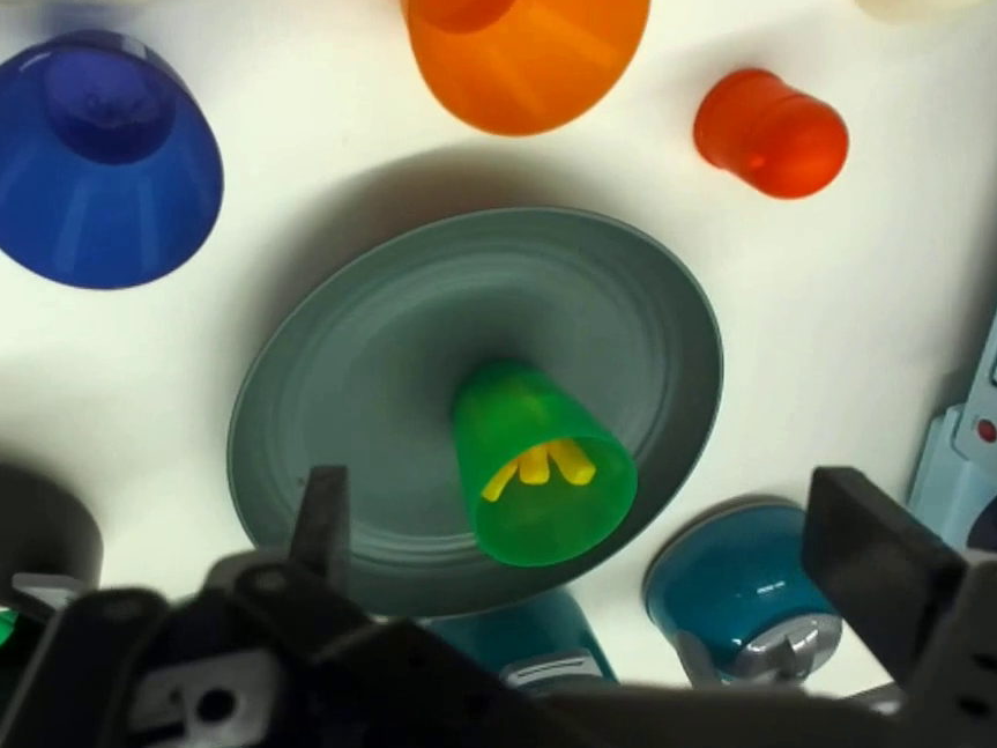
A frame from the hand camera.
Input: Compared with the green cup at 552,519, does the orange cup at 768,132 have more room between it and the photo's bottom edge?
Output: yes
Input: If the robot clears objects from right to left in the image, which does it pick first, the orange cup at 768,132 or the green cup at 552,519?
Output: the orange cup
Input: Would a sleeve tailored to the gray-green plate at 548,288 be too loose on the orange cup at 768,132?
Output: yes
Input: After a horizontal mirror of the image, is the orange cup at 768,132 found to the left or right of the green cup at 552,519?
Output: left
Input: In the sentence 'the gray-green plate at 548,288 is ___ than the green cup at 552,519', which word makes the sentence false, smaller or bigger?
Output: smaller
